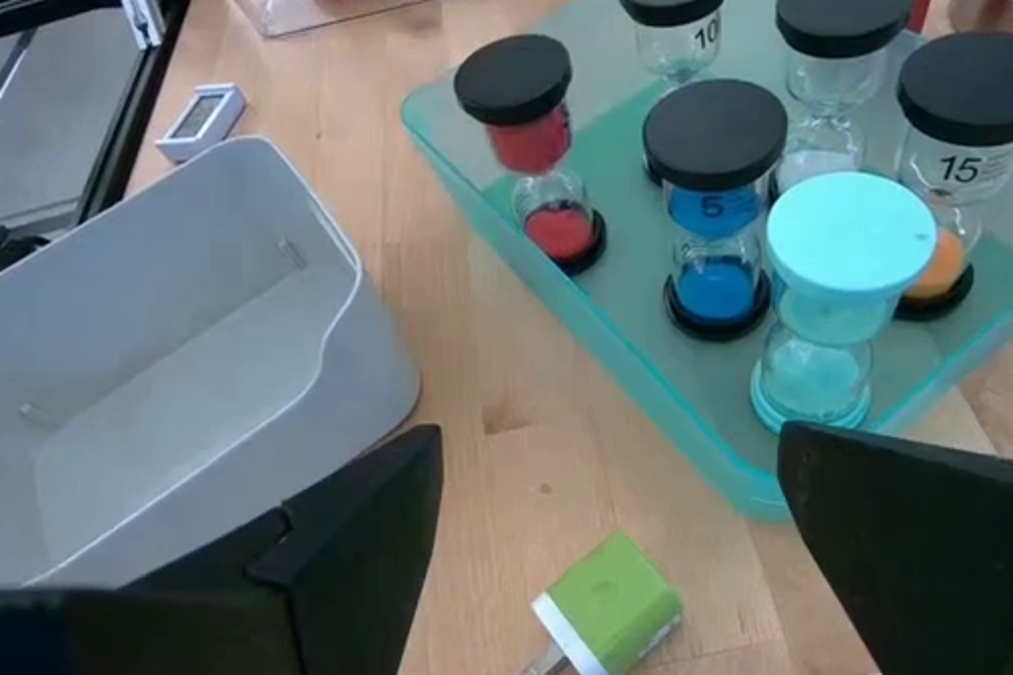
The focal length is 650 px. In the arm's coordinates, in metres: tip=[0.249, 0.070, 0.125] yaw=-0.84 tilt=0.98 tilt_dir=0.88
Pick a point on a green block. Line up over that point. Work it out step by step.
Green block: at (602, 610)
Going straight down, the gripper lands at: (673, 606)
Error right in the image ≈ -0.022 m
Error up in the image ≈ 0.000 m
Image right, in the arm's axes = (cos(yaw), sin(yaw)) = (cos(-0.84), sin(-0.84)) = (0.667, -0.745)
Image up, in the arm's axes = (-sin(yaw), cos(yaw)) = (0.745, 0.667)
Move = error right × image right + error up × image up = -0.022 × (0.667, -0.745) + 0.000 × (0.745, 0.667) = (-0.015, 0.016) m
New position = tip + move = (0.249, 0.070) + (-0.015, 0.016) = (0.234, 0.086) m
Length of the move = √((-0.015)² + 0.016²) = 0.022 m
Already lined up (within 0.02 m)? 0.022 ≥ 0.02, so no
